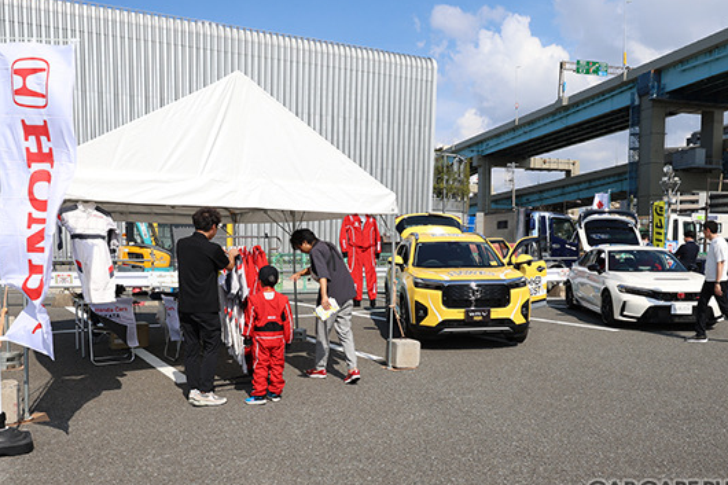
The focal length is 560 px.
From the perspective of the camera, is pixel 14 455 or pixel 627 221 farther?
pixel 627 221

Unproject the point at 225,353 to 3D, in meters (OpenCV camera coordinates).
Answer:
(-2.02, 1.63, 8.07)

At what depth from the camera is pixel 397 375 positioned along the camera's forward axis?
676cm

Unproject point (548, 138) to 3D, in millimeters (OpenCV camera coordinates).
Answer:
(21532, -12176, 65215)

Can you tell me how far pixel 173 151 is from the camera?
6216 mm

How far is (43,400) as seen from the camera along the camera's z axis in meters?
5.63

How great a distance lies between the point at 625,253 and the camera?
11.7m

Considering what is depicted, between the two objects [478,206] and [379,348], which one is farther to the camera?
[478,206]

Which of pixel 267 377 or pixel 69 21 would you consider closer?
pixel 267 377

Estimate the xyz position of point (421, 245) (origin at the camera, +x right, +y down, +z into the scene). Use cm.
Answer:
(102, 5, 993)

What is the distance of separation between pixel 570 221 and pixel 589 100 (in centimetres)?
3527

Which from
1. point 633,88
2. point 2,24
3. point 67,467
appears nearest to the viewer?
point 67,467

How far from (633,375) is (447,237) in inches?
165

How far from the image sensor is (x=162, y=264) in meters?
18.8

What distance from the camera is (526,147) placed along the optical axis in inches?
2801

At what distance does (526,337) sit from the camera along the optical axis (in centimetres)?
927

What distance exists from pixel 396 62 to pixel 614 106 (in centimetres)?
2598

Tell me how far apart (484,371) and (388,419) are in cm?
234

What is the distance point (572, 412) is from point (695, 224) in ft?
75.1

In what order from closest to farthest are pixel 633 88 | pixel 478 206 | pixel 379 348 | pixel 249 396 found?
pixel 249 396
pixel 379 348
pixel 633 88
pixel 478 206

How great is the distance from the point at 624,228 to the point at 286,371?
14.8 meters

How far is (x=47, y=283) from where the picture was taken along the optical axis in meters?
4.53

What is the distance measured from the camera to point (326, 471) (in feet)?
12.8
